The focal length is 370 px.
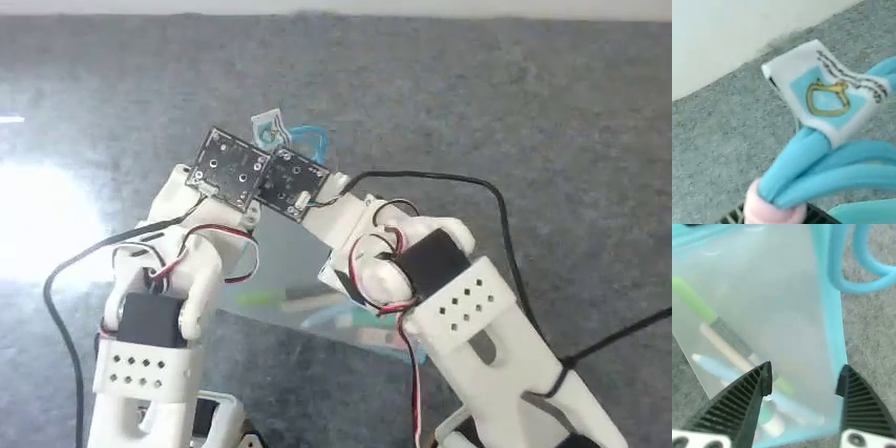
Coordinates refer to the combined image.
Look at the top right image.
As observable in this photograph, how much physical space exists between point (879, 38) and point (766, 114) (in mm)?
132

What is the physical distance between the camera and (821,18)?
0.445 metres

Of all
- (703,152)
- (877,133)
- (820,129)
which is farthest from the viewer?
(703,152)

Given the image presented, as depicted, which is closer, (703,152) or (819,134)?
(819,134)

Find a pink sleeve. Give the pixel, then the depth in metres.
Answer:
(771, 222), 0.101 metres

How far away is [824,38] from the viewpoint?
15.58 inches

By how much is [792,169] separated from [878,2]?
33.6cm

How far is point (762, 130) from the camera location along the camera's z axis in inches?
14.11

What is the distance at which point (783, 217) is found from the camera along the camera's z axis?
100mm

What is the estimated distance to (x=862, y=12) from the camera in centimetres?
39.4

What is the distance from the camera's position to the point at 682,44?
0.436 meters

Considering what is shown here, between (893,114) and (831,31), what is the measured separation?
0.430ft

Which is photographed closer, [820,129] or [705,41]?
[820,129]

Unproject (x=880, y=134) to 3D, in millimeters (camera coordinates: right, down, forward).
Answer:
(80, 19, 303)

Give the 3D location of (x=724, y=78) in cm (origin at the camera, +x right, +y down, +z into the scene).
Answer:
(-6.8, -3.8, 43.6)

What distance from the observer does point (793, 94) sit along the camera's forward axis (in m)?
0.101

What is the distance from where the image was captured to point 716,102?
417 millimetres

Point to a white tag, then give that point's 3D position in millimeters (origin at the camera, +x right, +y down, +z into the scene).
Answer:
[822, 92], at (11, -5, 103)
